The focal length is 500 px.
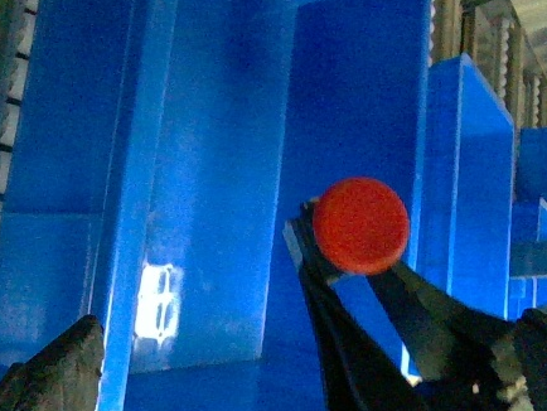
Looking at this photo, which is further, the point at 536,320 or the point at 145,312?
the point at 145,312

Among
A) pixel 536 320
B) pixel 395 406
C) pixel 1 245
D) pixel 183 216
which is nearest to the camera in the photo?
pixel 536 320

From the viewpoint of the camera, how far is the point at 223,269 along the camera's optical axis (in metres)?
0.520

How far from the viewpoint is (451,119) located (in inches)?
25.65

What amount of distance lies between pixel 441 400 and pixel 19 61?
0.365 metres

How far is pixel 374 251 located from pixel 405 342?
0.211 feet

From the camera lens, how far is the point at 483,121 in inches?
33.95

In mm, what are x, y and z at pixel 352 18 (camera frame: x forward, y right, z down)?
(579, 89, -213)

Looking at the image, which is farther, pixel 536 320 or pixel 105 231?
pixel 105 231

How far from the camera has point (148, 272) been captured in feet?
1.446

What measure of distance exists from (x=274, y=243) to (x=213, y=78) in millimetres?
198

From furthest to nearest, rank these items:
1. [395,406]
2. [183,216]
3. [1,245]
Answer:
[183,216] → [1,245] → [395,406]

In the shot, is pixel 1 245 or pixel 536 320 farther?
pixel 1 245

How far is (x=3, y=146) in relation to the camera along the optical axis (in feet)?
1.208

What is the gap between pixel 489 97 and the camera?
2.527 ft

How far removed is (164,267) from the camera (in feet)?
1.494

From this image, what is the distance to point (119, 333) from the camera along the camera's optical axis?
0.728ft

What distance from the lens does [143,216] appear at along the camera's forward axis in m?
0.233

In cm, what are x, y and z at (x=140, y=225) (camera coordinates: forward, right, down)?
(23.1, -6.2, 0.9)

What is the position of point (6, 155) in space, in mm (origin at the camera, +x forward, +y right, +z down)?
(368, -200, -37)

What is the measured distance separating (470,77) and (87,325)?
2.330 feet

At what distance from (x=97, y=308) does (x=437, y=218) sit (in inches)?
19.75

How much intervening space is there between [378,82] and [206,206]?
0.231m
